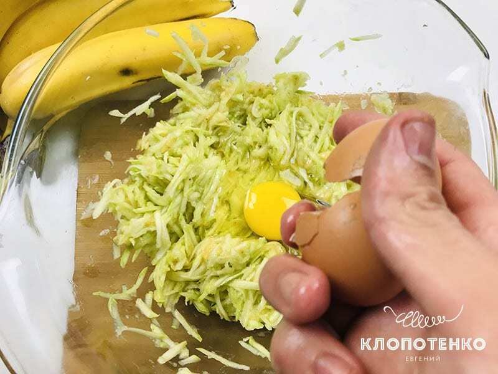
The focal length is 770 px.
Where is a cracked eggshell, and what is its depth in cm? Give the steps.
Position in the image: (356, 153)
Edge pixels: (325, 164), (438, 164)
Apparent span = 438 − 325 = 113 px
Physical span ≈ 4.6 cm
Depth = focal length × physical span / apparent span = 770 × 4.6 / 113 = 31.3 cm
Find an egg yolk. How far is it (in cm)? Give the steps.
Position in the image: (268, 207)
Edge pixels: (255, 233), (281, 182)
Apparent span = √((281 − 255)² + (233 − 182)²) = 57 px
Physical span ≈ 3.4 cm
Depth = focal length × physical span / apparent span = 770 × 3.4 / 57 = 45.9 cm
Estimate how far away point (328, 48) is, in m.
0.489
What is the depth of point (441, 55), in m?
0.461
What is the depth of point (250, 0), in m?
0.519
